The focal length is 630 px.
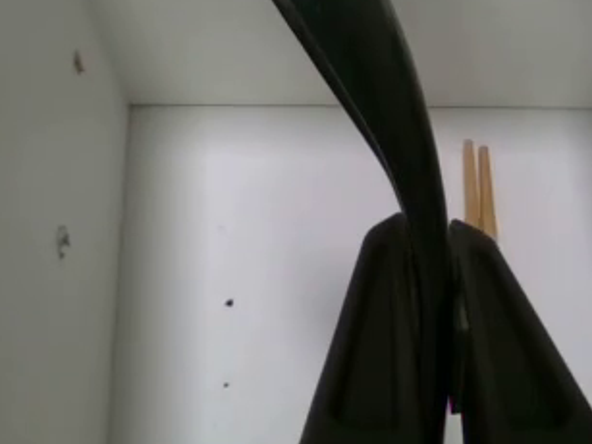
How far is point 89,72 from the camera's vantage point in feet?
0.750

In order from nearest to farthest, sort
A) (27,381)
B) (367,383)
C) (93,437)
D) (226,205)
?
(367,383) < (27,381) < (93,437) < (226,205)

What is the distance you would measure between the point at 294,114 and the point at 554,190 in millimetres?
115

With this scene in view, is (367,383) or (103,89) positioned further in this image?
(103,89)

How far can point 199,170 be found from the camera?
271 mm

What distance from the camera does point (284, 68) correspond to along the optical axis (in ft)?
0.847

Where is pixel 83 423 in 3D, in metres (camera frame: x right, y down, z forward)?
(-0.066, 0.064, 0.204)

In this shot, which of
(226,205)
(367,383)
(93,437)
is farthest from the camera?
(226,205)

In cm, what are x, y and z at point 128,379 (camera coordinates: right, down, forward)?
(-6.1, 5.9, 23.8)

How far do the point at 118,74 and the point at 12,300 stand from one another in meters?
0.130

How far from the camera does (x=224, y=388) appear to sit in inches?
9.16

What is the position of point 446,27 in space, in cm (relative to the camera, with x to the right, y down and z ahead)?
(5.7, -7.3, 23.6)

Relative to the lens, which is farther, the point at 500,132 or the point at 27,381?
the point at 500,132

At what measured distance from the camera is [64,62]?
202mm

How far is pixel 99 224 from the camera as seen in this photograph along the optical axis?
23.4 cm

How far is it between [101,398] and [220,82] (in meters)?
0.131

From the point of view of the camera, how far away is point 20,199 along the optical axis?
0.165m

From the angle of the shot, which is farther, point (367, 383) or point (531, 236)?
point (531, 236)

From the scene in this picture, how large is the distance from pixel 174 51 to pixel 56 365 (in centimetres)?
12.7

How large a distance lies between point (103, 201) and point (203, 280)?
0.153 ft

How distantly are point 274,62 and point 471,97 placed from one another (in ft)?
0.280

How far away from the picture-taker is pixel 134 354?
24.2 cm

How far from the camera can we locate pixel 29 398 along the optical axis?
0.537ft
